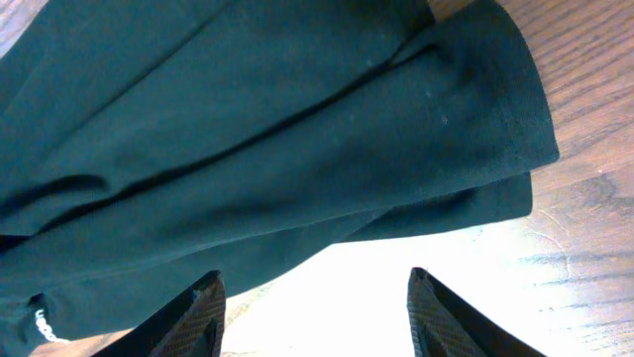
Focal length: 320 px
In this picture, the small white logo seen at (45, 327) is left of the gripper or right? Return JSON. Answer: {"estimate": "left"}
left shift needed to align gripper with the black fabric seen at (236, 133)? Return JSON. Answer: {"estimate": true}
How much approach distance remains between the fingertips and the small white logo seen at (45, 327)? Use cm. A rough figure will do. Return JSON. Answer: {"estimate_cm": 15}
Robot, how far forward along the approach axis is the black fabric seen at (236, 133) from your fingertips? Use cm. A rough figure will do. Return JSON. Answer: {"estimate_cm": 13}
